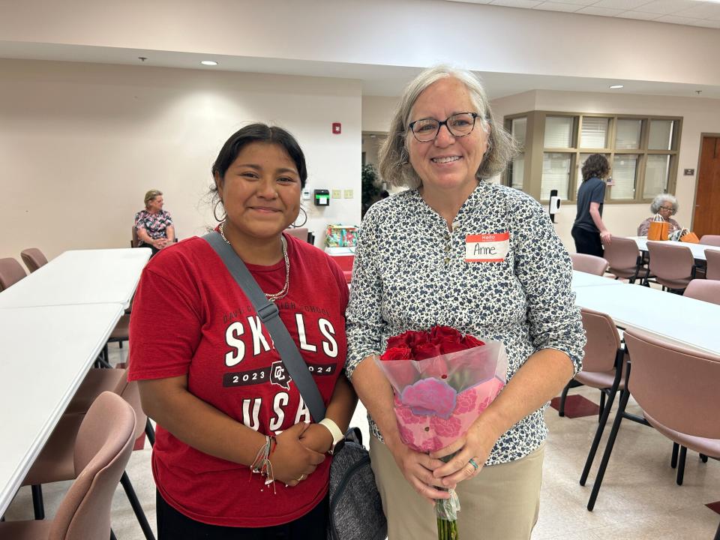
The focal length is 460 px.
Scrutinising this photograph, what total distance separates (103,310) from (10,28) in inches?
163

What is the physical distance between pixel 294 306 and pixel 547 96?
7.99 meters

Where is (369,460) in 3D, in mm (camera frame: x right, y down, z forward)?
(25, 510, 1229)

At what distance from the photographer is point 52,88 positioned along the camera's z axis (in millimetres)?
5680

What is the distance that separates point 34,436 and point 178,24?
513 centimetres

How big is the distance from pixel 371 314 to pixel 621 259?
5.31 metres

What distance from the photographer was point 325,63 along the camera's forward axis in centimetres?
571

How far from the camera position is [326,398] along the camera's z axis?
1.18 meters

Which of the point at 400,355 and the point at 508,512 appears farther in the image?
the point at 508,512

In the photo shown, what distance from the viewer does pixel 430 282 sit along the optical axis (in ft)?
3.58

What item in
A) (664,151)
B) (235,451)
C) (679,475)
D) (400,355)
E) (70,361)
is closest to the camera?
(400,355)

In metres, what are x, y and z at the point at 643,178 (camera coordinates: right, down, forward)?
(5.32, -1.72, 8.62)

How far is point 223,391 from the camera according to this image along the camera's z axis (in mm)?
1037

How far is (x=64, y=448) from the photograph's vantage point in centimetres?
174

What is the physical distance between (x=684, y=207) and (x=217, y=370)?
10.4 meters

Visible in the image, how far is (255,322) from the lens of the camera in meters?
1.07

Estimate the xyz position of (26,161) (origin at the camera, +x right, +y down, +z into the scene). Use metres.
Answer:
(-4.16, -1.35, 5.75)

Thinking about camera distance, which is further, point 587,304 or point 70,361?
point 587,304

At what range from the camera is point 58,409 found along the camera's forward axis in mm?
1448

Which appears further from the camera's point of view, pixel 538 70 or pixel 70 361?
pixel 538 70

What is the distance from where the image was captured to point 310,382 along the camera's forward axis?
3.62 feet

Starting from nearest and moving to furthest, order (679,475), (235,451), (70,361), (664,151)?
(235,451) < (70,361) < (679,475) < (664,151)

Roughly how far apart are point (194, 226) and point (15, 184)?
85.5 inches
